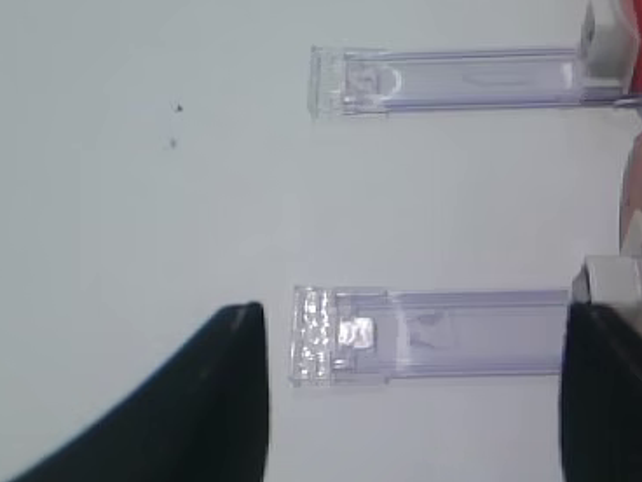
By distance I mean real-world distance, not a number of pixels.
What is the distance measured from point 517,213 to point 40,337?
19.4 cm

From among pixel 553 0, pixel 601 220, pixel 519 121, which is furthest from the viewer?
pixel 553 0

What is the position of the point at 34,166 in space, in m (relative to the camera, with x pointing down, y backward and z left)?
(-0.034, -0.392, 0.126)

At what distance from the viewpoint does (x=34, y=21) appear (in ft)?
1.44

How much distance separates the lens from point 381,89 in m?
0.39

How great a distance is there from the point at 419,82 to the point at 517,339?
13.3 cm

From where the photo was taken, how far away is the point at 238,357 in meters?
0.10

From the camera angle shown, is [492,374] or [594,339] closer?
[594,339]

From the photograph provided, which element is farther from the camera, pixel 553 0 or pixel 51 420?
pixel 553 0

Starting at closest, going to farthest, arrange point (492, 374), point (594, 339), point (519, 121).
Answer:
point (594, 339) → point (492, 374) → point (519, 121)

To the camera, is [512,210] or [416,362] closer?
[416,362]

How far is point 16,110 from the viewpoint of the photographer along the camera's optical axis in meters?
0.41

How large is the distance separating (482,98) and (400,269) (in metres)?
0.10

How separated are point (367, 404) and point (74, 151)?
177 millimetres

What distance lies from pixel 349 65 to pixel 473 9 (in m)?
0.07

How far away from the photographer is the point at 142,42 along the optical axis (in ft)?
1.39

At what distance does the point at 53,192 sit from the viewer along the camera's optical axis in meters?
0.38

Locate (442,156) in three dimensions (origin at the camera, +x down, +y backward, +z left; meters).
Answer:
(-0.037, -0.371, -0.053)

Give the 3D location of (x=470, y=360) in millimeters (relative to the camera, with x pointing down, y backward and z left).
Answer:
(45, -325, -56)

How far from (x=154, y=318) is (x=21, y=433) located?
5.9 cm

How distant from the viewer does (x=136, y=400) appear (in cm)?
9.4

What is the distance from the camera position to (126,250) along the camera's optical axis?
36.6 centimetres

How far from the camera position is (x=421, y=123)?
1.248 ft
